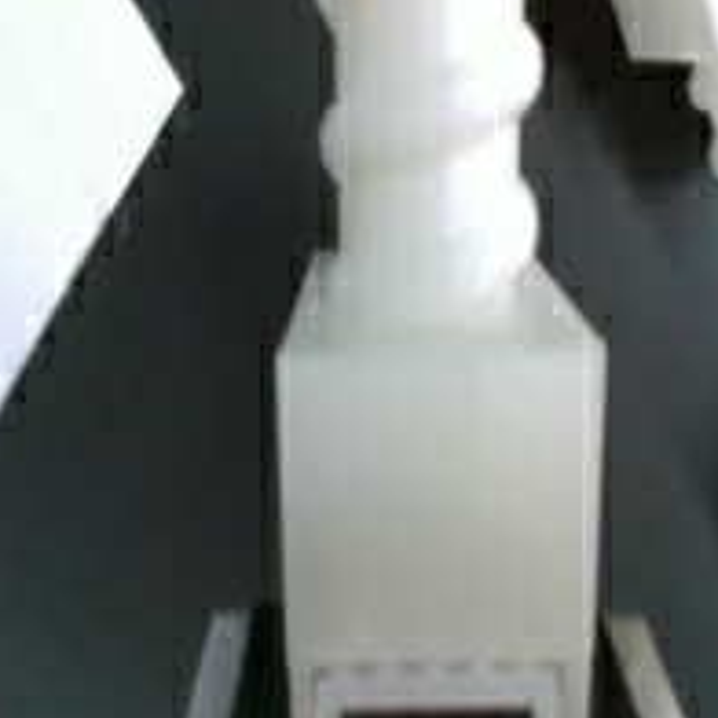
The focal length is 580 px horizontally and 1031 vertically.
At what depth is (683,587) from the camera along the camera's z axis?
0.14 meters

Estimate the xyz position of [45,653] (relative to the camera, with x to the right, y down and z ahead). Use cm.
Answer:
(-6.7, 3.6, 12.8)

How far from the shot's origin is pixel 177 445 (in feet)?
0.41

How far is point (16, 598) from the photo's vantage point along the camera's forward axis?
0.13 m

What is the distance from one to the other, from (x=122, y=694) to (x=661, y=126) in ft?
0.45

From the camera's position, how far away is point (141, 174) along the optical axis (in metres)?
0.11

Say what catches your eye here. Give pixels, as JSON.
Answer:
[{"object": "leg", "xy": [430, 338]}]

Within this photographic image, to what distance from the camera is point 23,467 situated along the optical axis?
12.1 cm

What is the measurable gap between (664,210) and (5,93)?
134 millimetres

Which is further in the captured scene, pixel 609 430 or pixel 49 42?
pixel 609 430

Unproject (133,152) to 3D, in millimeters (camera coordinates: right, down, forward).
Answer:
(-43, -22, 113)

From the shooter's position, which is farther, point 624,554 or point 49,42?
point 624,554

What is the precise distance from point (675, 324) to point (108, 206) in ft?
0.40

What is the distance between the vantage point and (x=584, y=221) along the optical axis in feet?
0.40

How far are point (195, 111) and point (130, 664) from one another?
0.07 m

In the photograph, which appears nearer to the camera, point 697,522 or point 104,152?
point 104,152

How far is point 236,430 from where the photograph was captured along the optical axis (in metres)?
0.12

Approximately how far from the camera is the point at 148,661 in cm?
13.1
